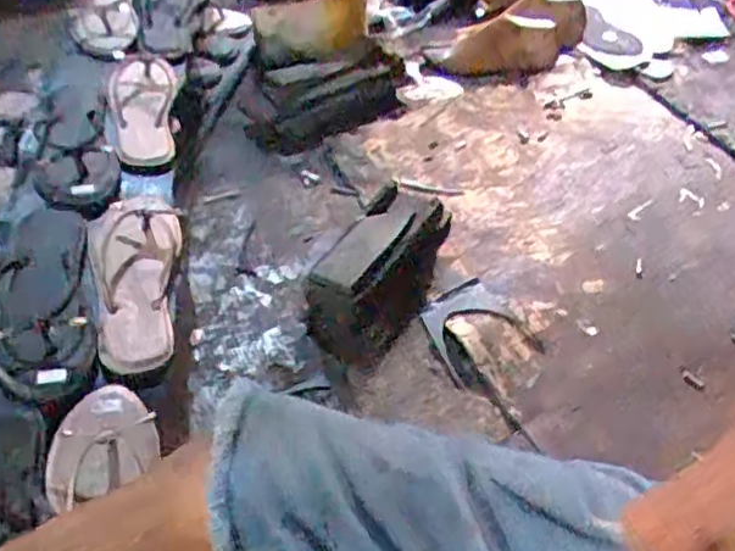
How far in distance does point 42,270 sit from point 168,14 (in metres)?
0.524

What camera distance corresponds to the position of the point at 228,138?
1019 mm

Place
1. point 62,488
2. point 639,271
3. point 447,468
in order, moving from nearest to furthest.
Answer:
point 447,468, point 62,488, point 639,271

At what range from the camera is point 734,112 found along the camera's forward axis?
1065 mm

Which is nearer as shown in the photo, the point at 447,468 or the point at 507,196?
the point at 447,468

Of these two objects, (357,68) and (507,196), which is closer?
(507,196)

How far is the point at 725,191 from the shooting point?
0.967 metres

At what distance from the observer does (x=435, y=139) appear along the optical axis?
1.022 meters

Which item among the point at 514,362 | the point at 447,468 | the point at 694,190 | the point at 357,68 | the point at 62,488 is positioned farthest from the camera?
the point at 357,68

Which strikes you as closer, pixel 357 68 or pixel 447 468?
pixel 447 468

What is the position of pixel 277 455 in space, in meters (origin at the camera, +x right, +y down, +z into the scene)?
(-0.062, 0.123, 0.483)

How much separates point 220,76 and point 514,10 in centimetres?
48.3

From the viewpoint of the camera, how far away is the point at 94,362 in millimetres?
669

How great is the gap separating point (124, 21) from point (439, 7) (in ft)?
1.818

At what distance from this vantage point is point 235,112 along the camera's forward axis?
3.437 feet

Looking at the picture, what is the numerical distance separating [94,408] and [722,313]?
2.264 ft

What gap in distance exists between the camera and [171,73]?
1004 millimetres

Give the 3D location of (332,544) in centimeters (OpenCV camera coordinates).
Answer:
(-2.3, 17.3, 45.1)

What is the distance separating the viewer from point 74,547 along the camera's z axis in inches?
19.63

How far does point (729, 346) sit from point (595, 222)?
223 millimetres

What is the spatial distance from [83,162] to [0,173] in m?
0.188

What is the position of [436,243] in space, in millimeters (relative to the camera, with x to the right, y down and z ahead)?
(85, -40, 860)

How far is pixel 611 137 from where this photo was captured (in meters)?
1.037
